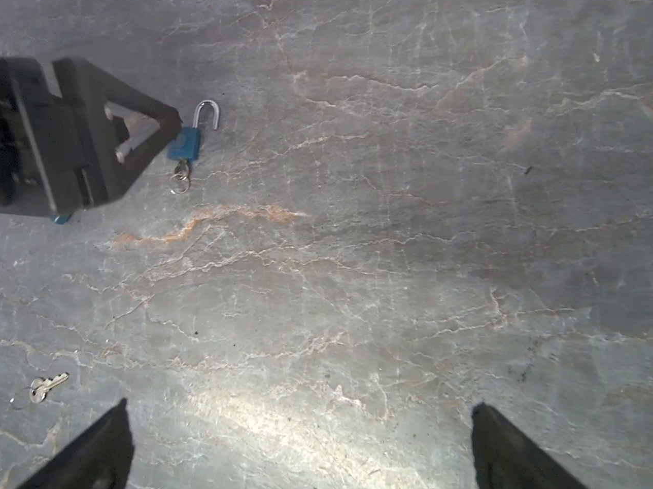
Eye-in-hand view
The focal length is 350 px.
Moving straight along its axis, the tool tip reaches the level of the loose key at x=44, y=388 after 15.0cm.
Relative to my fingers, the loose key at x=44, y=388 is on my left.
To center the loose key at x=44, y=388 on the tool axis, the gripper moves 22.0cm left and 16.4cm down.
